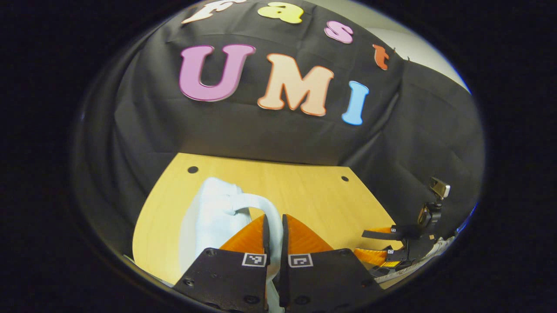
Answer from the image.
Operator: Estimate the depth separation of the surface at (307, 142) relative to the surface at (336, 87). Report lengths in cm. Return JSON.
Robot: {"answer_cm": 17.4}
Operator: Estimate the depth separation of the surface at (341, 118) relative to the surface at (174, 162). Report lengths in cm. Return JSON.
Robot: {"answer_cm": 10.5}
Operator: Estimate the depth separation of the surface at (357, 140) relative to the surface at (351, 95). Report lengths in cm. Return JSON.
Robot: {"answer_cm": 20.0}
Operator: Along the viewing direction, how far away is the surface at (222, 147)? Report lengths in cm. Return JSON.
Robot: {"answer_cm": 63.2}
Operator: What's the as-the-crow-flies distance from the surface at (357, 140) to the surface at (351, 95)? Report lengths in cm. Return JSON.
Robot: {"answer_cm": 33.8}
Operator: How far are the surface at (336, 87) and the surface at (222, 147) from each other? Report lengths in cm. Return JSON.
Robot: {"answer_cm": 64.3}
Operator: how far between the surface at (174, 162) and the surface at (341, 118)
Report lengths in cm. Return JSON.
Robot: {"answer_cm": 90.8}
